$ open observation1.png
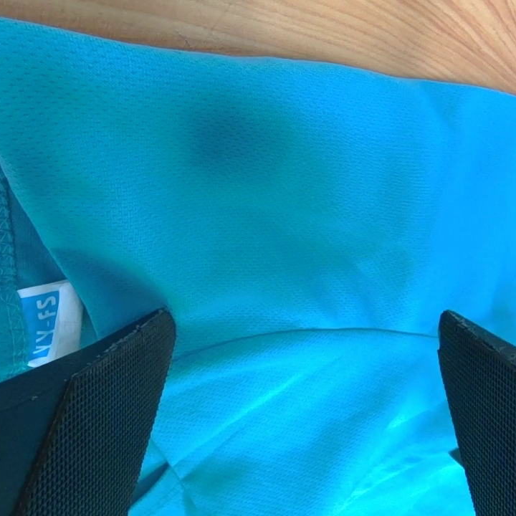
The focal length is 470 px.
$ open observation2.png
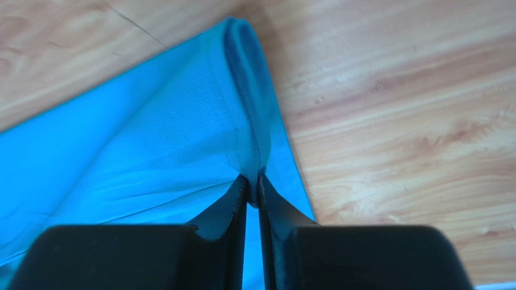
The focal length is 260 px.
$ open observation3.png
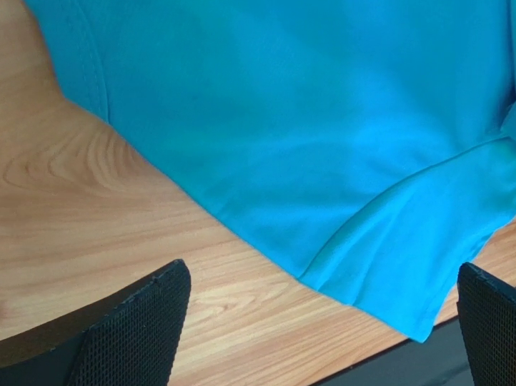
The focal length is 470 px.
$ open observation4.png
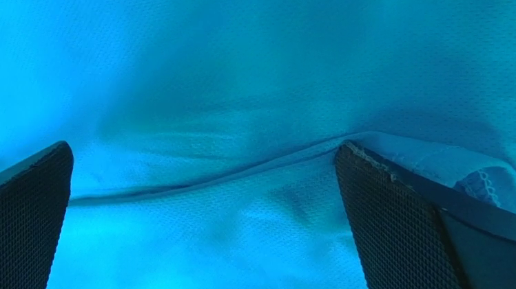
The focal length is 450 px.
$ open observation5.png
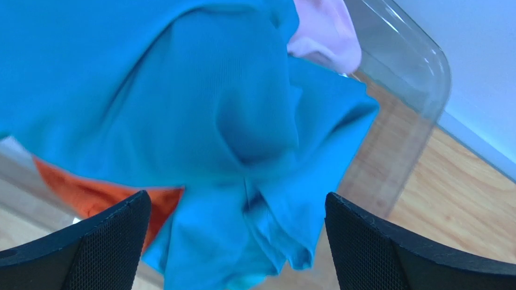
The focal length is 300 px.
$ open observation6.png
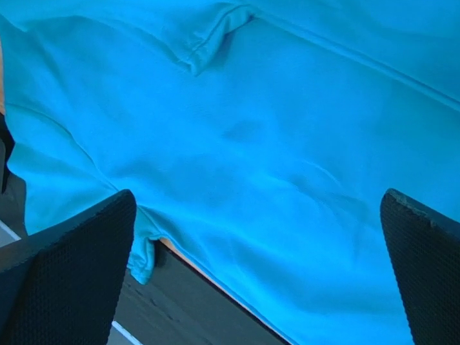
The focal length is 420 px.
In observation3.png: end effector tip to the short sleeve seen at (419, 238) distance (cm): 15
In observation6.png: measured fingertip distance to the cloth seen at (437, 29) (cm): 11
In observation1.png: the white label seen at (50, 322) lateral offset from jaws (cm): left by 7
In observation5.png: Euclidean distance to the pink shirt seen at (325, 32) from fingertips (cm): 20
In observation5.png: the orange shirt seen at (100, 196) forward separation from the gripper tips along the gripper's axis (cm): 4
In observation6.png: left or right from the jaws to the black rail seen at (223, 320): left
